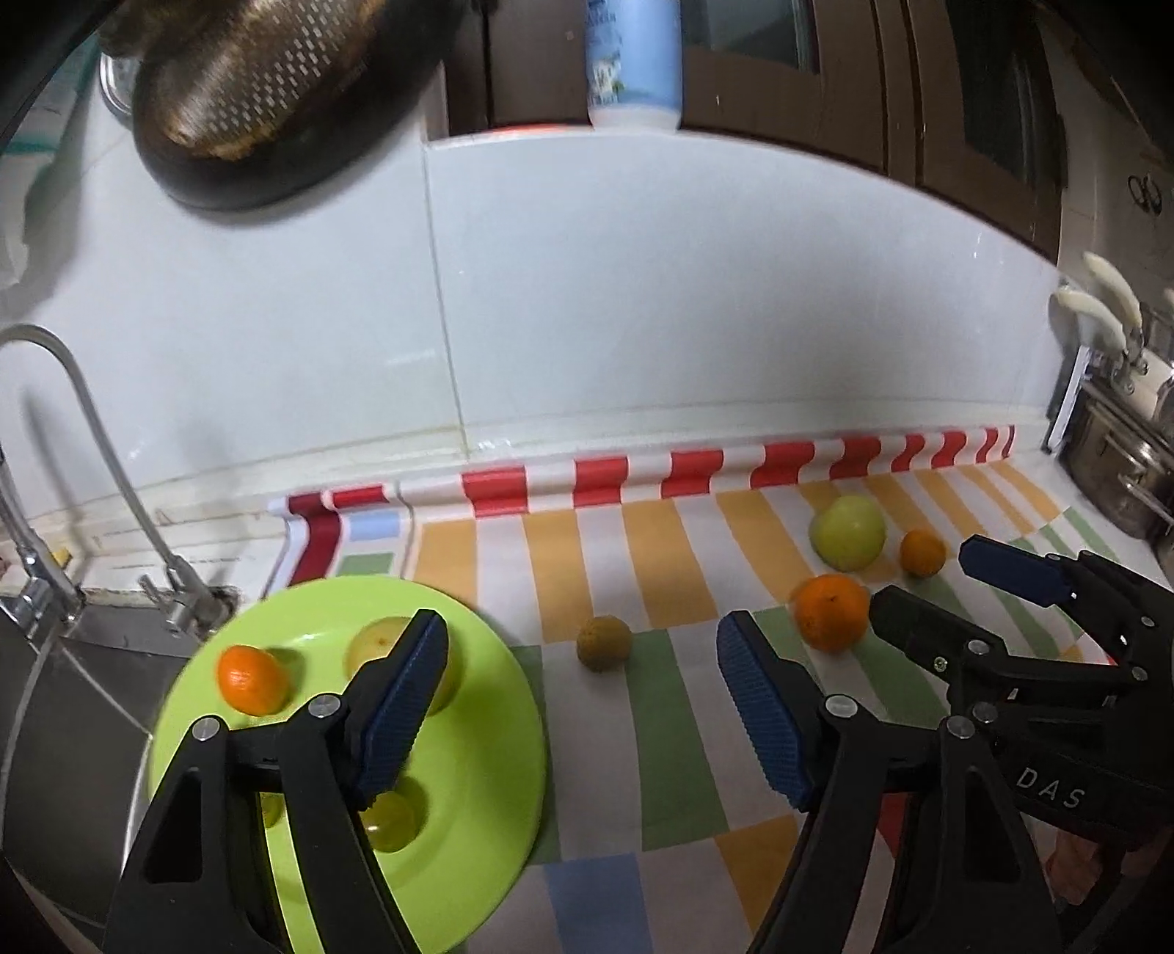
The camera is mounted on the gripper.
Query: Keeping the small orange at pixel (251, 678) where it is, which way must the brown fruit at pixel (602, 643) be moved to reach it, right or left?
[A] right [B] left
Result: [B] left
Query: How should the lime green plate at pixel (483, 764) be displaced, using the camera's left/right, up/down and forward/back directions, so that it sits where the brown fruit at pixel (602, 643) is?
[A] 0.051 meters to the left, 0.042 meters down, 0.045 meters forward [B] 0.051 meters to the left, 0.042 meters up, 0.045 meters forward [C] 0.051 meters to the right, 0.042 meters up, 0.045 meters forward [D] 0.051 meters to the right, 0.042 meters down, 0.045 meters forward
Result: [C] 0.051 meters to the right, 0.042 meters up, 0.045 meters forward
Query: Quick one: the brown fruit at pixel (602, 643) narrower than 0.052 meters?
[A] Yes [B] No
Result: [A] Yes
